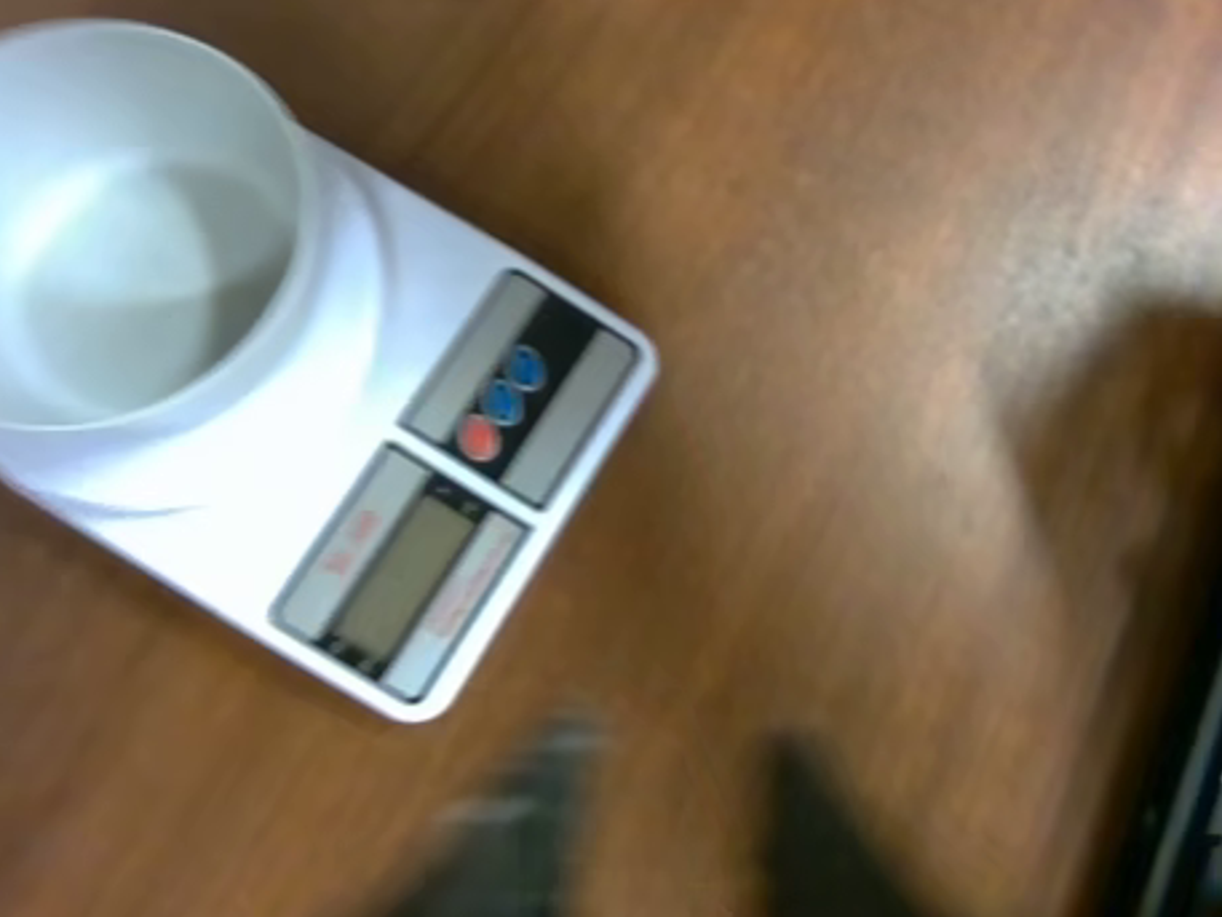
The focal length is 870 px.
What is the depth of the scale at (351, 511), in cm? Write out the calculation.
True size ≈ 15.3 cm
Opposite edges: (177, 588), (419, 198)
Apparent size = √((419 − 177)² + (588 − 198)²) = 459 px
Depth = focal length × true size / apparent size = 870 × 15.3 / 459 = 29.0 cm
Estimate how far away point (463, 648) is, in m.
0.281
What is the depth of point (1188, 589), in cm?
32.1
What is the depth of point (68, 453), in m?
0.260
